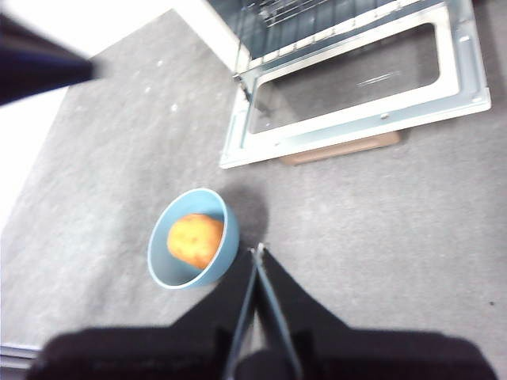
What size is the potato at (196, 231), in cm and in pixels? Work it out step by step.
Physical size ≈ 5.7 cm
Edges: (183, 260), (205, 215)
Size in the image = √((205 - 183)² + (260 - 215)²) = 50 px
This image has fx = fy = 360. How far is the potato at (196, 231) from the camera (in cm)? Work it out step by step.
Depth = focal length · physical size / size in the image = 360 · 5.7 / 50 = 41.0 cm
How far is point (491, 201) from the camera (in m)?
0.301
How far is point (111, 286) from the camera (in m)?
0.529
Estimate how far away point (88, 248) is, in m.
0.607
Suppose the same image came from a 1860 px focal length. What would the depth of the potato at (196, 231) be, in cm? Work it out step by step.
Depth = focal length · physical size / size in the image = 1860 · 5.7 / 50 = 212.0 cm
